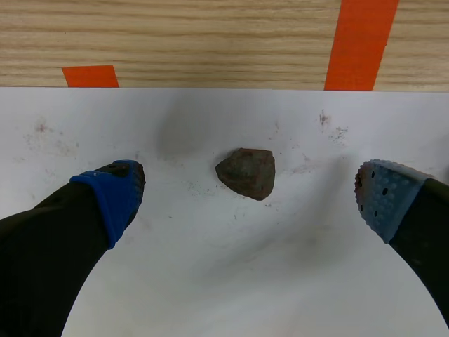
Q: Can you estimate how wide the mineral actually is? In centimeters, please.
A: Around 2.6 cm.
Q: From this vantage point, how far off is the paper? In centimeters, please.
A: Around 17.0 cm.
